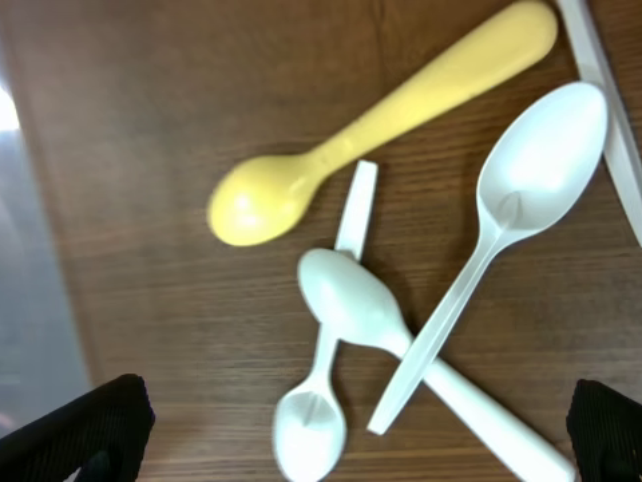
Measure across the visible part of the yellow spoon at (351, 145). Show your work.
Actual size ≈ 15.7 cm
Edge pixels: (212, 227), (556, 26)
Size in the image = sqrt((556 - 212)^2 + (227 - 26)^2) = 398 px
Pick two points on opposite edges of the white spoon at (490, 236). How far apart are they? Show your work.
Actual size ≈ 14.4 cm
Edge pixels: (389, 381), (595, 88)
Size in the image = sqrt((595 - 389)^2 + (381 - 88)^2) = 358 px
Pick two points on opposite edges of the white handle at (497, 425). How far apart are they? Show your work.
Actual size ≈ 1.8 cm
Edge pixels: (482, 441), (510, 414)
Size in the image = sqrt((510 - 482)^2 + (441 - 414)^2) = 39 px
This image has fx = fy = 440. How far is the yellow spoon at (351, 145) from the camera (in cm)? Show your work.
Depth = focal length * actual size / size in the image = 440 * 15.7 / 398 = 17.4 cm
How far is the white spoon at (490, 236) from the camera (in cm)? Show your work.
Depth = focal length * actual size / size in the image = 440 * 14.4 / 358 = 17.7 cm
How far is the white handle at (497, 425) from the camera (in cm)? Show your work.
Depth = focal length * actual size / size in the image = 440 * 1.8 / 39 = 20.3 cm
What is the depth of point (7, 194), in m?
0.207
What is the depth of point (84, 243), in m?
0.210
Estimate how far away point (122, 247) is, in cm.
20.7
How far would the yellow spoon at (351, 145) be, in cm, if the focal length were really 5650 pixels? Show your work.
Depth = focal length * actual size / size in the image = 5650 * 15.7 / 398 = 222.9 cm
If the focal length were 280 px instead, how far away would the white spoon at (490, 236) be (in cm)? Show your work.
Depth = focal length * actual size / size in the image = 280 * 14.4 / 358 = 11.3 cm
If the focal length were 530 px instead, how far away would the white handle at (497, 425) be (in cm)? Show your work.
Depth = focal length * actual size / size in the image = 530 * 1.8 / 39 = 24.5 cm
